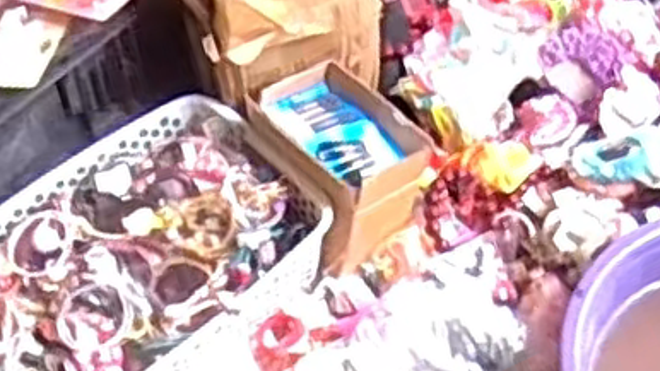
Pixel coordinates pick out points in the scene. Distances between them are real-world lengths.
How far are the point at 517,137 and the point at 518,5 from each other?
19.6 centimetres

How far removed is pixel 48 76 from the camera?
2.772 feet

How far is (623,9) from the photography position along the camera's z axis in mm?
1056

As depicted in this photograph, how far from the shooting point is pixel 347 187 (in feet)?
2.834

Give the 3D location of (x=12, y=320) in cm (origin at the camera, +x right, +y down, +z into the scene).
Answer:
(-23.1, 9.9, 80.7)

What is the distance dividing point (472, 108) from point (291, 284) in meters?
0.240

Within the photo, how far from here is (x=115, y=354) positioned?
805mm

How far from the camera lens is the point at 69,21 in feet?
2.900

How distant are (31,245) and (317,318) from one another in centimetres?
23.8

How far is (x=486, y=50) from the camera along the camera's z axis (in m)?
1.006

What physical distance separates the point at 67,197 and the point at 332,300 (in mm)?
234

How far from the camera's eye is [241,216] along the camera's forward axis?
87.2 centimetres

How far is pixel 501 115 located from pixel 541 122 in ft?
0.135

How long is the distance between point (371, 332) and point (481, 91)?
273 mm

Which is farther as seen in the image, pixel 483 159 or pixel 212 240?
pixel 483 159

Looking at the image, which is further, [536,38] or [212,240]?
[536,38]

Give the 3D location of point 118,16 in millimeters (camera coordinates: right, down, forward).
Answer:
(-165, -133, 860)

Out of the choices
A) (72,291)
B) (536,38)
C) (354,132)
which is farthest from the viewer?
(536,38)

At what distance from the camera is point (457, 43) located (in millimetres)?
1020

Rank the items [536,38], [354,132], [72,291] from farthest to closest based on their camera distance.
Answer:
[536,38], [354,132], [72,291]

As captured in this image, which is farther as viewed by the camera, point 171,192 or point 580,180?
point 580,180

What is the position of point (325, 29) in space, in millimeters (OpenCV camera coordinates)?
(-3, -130, 896)

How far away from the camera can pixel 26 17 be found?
2.881 feet
